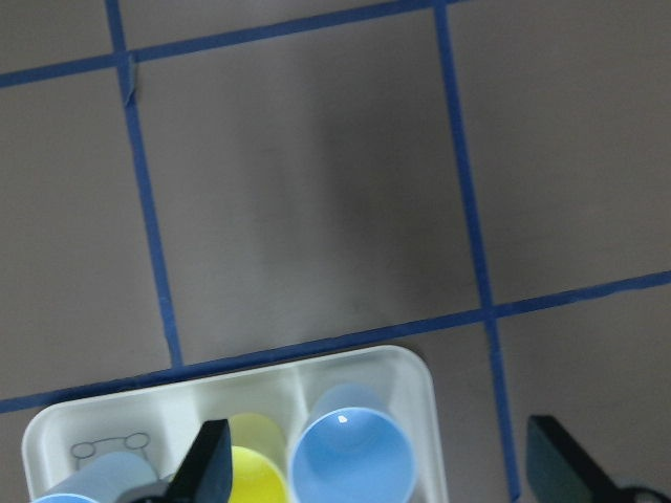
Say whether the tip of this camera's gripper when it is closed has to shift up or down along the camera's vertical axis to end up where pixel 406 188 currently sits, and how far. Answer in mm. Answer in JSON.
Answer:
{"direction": "up", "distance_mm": 111}

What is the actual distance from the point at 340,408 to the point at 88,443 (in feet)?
0.693

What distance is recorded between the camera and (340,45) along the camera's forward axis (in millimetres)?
391

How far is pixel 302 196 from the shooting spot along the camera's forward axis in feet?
1.305

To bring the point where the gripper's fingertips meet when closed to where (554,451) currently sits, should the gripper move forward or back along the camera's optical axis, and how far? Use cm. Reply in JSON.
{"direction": "back", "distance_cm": 3.4}

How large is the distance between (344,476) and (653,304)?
289 millimetres

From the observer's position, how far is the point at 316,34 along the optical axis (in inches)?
15.38

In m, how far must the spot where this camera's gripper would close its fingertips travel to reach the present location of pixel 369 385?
0.246

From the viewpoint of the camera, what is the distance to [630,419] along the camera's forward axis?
0.410 m

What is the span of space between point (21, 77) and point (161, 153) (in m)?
0.127

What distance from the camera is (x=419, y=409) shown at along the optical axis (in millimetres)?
406

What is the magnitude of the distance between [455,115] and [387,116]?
0.055 metres

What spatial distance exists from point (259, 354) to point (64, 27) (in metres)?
0.307

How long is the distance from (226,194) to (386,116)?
14.4 centimetres

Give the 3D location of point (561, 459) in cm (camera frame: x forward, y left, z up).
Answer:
(12.2, -5.6, -5.2)

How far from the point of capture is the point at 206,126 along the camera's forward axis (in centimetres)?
39.4

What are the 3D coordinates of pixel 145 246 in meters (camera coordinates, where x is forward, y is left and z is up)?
(0.398, 0.158, 0.006)

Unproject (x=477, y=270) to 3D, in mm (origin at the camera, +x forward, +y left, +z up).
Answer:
(399, -114, -14)

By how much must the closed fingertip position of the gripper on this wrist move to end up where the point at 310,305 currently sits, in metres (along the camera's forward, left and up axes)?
(0.243, 0.035, 0.014)

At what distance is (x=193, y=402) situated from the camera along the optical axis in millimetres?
392

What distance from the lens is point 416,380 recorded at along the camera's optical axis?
1.331 feet

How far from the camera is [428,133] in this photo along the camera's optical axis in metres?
0.395
